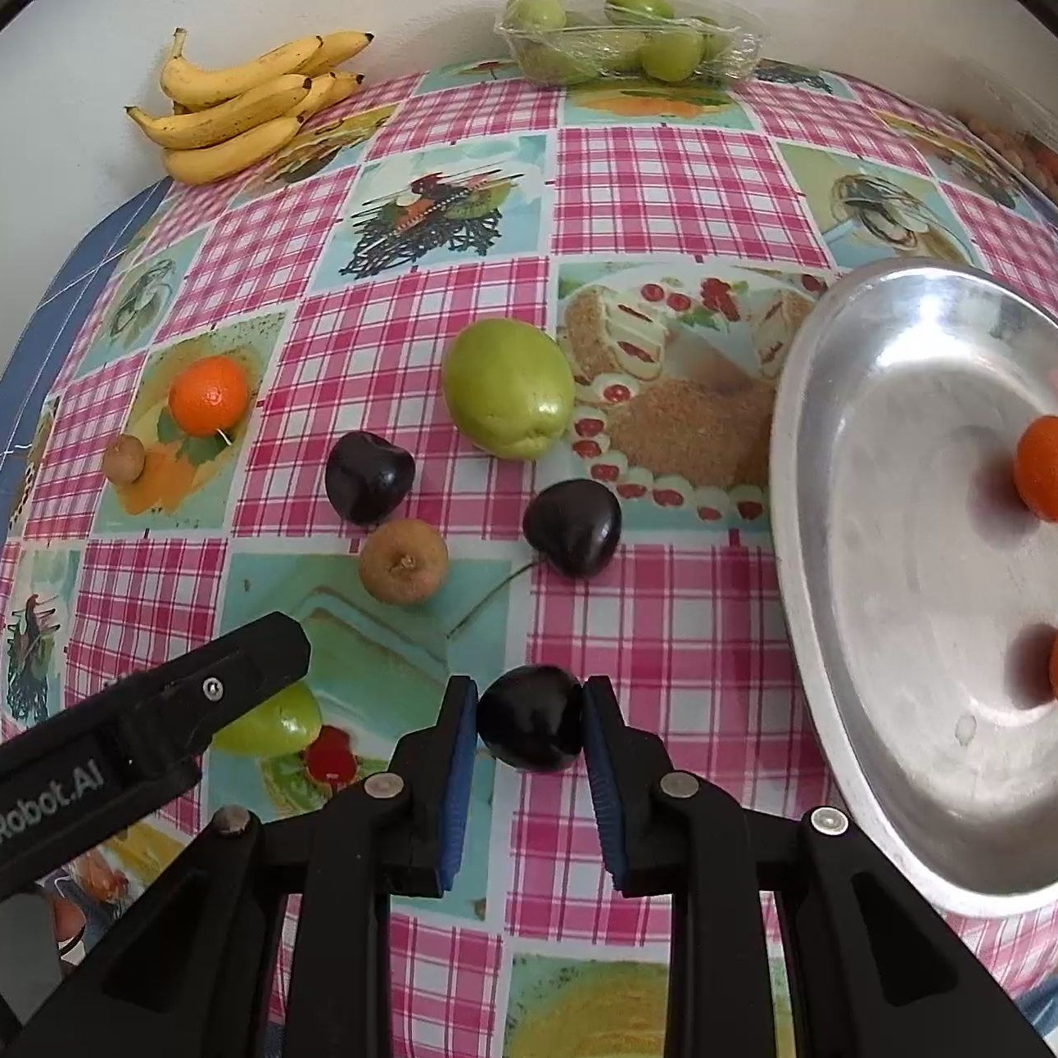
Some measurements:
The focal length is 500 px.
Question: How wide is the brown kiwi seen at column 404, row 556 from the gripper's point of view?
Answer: approx. 2.6cm

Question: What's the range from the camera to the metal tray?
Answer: approx. 12.3cm

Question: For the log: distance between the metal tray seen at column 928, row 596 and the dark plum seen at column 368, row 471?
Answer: approx. 18.2cm

